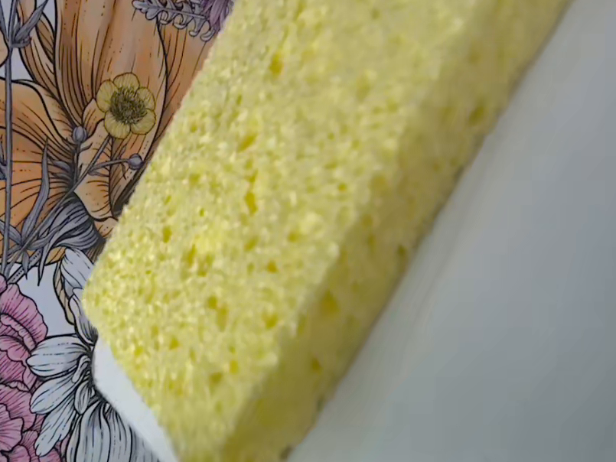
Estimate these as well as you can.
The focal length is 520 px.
What's the distance from my viewpoint to the surface at x=409, y=104?
Answer:
~3.6 inches
What's the camera-distance offset of the surface at x=68, y=394 beyond the surface at x=534, y=300?
Answer:
~16.5 inches
Of the surface at x=99, y=162 and the surface at x=179, y=333, which has the smaller depth?
Answer:
The surface at x=179, y=333
What depth would a depth sensor at the camera report for the surface at x=466, y=47?
Answer:
~3.6 inches
Depth of the surface at x=422, y=385 from the viewer?
Answer:
~3.4 inches
